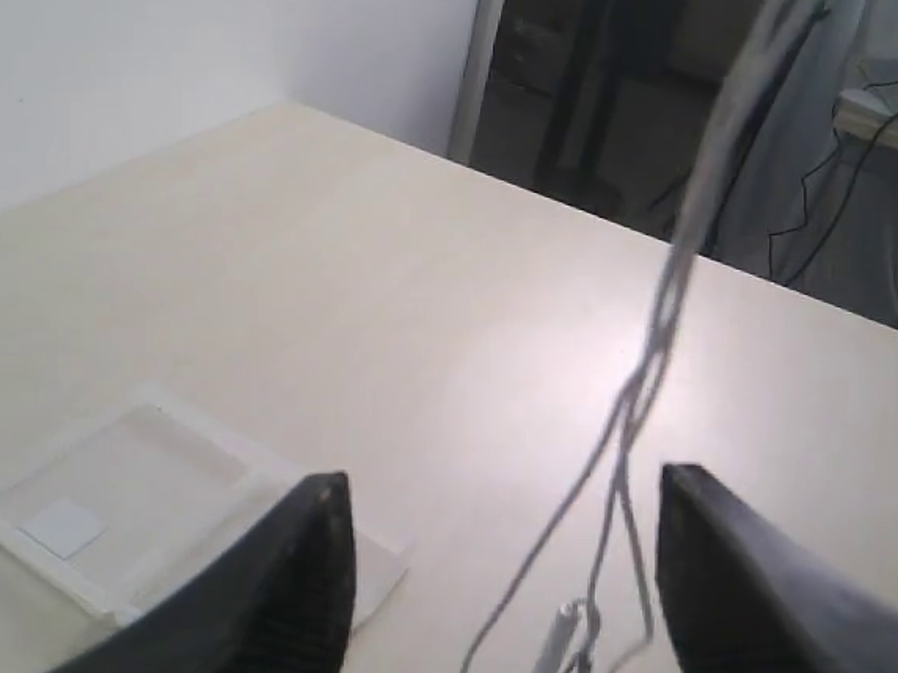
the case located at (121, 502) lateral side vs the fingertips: left
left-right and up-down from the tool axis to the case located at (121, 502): left 7.2 in / down 5.7 in
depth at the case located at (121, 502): 14.9 in
